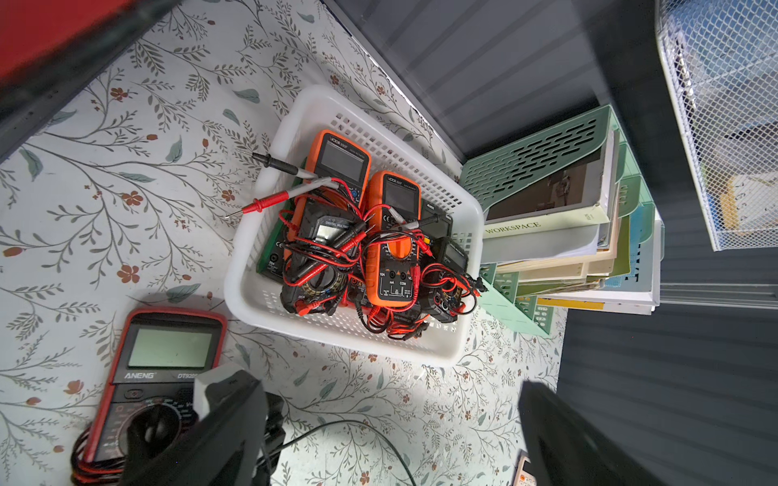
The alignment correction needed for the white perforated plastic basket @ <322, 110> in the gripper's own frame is 8.0 centimeters to the left and 7.3 centimeters up.
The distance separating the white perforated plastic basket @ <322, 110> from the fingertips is 32.5 centimeters.
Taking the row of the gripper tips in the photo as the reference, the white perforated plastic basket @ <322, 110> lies above it.
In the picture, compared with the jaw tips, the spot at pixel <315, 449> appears lower.
